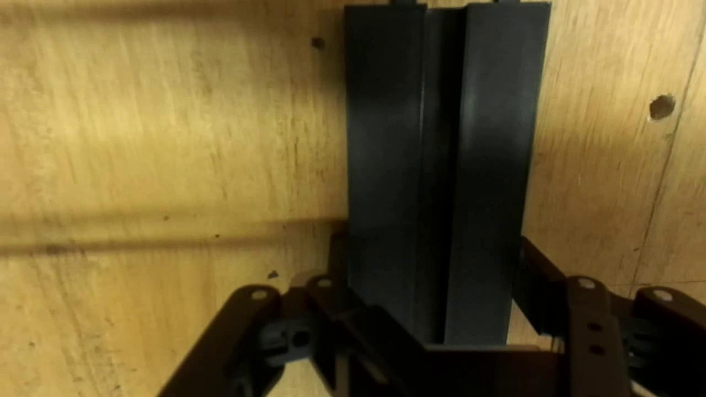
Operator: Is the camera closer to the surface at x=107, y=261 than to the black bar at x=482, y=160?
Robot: no
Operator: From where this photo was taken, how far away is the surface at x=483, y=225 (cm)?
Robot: 14.7
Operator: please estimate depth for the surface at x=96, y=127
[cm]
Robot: 14.4
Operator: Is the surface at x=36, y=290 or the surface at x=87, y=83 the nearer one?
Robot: surface at x=87, y=83
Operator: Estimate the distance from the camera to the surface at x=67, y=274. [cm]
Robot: 16.4
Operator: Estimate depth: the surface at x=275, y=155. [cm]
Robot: 15.3
